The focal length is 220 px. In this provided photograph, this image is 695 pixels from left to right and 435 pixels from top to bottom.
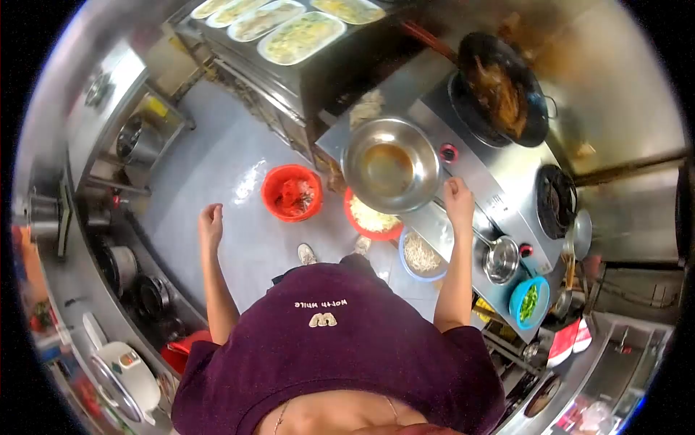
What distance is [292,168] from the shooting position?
1.07 meters

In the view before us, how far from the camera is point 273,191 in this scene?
3.656 ft

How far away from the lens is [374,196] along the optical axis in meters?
0.65

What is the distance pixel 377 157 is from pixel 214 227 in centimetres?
49.2

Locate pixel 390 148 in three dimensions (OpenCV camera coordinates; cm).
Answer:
(11.5, -21.0, 66.8)

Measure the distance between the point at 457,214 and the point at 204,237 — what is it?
529 mm

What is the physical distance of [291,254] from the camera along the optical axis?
138.5 centimetres

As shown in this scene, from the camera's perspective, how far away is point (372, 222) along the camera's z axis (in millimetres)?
1074

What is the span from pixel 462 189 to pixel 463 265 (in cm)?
15.4

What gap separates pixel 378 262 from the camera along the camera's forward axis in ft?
4.78

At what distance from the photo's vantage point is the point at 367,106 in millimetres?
593

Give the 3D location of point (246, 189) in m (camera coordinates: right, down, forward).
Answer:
(-0.742, -0.184, 1.411)

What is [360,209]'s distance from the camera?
1.05 meters

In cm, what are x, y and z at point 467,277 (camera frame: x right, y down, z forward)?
(22.8, 12.5, 39.3)

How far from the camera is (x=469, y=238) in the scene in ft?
1.34
